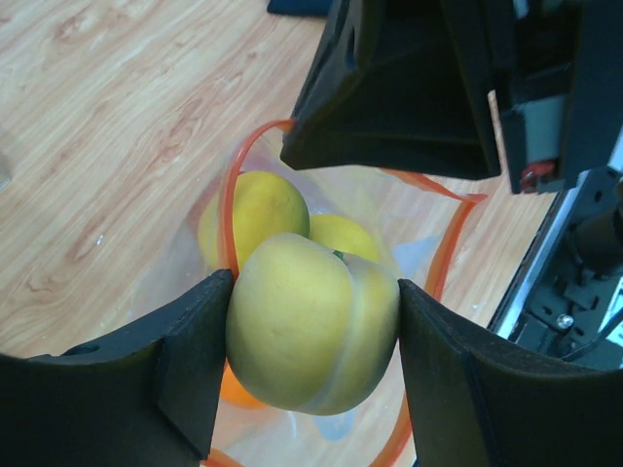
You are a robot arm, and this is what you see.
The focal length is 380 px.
**Question:** Estimate the camera's range to the spot at (543, 67). Reply in plain English.
**Answer:** Roughly 7.8 centimeters from the viewpoint.

**Question:** distance from camera to the spot at (495, 392)? Reply in plain English.
**Answer:** 6.5 centimeters from the camera.

**Question:** Who's farther from the camera here, the spot at (574, 20) or the spot at (420, 192)? Reply in plain English.
**Answer:** It would be the spot at (420, 192).

**Question:** What is the distance between the camera and the spot at (342, 375)? Reply in plain English.
**Answer:** 11.3 centimeters.

**Question:** Depth reading at the spot at (338, 128)? Reply in plain English.
**Answer:** Roughly 12.3 centimeters.

**Question:** From this vantage point, how far off is the spot at (490, 64)? Reply in plain English.
**Answer:** The camera is 7.9 centimeters from the spot at (490, 64).

**Question:** If I drew a straight line from the spot at (420, 192) to the spot at (490, 64), how long would it be? Reply in plain English.
**Answer:** roughly 32.7 centimeters

